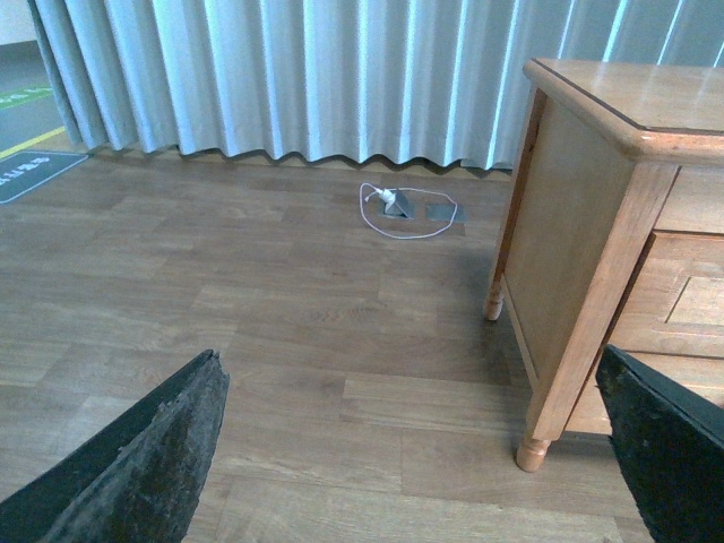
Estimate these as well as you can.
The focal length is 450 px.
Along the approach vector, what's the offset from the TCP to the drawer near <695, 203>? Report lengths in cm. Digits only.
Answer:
30.8
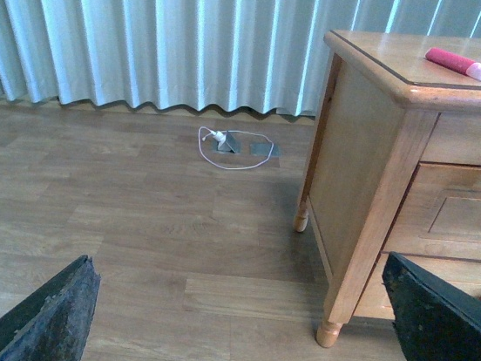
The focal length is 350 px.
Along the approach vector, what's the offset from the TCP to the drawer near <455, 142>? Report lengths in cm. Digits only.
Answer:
31.0
